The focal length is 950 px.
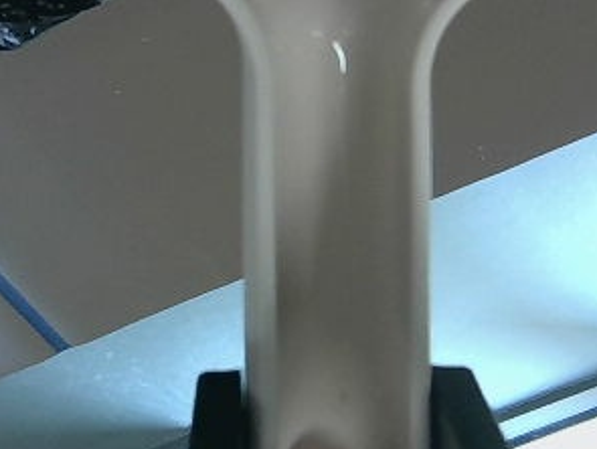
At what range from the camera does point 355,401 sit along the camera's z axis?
141 millimetres

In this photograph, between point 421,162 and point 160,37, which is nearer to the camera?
point 421,162

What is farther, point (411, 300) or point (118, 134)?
point (118, 134)

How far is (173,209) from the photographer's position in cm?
52.4

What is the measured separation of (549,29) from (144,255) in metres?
0.254

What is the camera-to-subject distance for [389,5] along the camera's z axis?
0.482 feet

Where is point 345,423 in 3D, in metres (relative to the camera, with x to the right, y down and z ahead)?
(0.007, 0.029, 0.141)

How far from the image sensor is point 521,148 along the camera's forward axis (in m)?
0.530

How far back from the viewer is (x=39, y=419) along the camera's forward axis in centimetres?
179.7

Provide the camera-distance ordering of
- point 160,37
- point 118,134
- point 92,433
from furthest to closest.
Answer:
point 92,433, point 118,134, point 160,37

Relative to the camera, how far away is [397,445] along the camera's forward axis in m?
0.141

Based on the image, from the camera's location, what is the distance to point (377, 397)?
14.1 centimetres

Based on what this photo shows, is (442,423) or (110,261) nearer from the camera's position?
(442,423)

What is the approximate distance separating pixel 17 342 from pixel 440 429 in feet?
1.575

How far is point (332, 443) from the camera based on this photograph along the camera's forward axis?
141 millimetres

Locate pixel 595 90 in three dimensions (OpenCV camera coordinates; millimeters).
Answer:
(159, -72, 510)

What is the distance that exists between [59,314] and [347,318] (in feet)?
1.479

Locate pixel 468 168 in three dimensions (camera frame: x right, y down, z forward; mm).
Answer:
(95, -31, 533)

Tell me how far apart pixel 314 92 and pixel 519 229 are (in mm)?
1586

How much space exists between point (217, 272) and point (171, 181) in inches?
2.91

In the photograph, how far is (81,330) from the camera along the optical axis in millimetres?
576

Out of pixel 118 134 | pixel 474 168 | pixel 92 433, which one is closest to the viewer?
pixel 118 134

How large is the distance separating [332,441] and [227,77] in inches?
13.85
